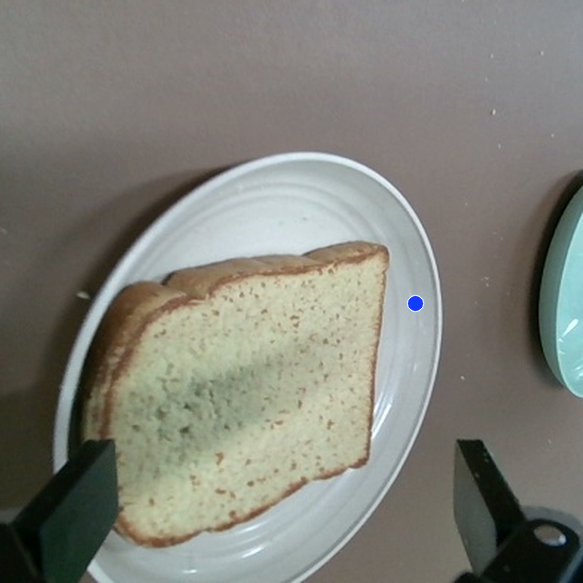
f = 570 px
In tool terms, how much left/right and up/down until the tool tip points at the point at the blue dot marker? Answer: right 5.9 cm / up 1.3 cm
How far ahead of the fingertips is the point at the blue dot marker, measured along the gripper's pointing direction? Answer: 14.5 cm
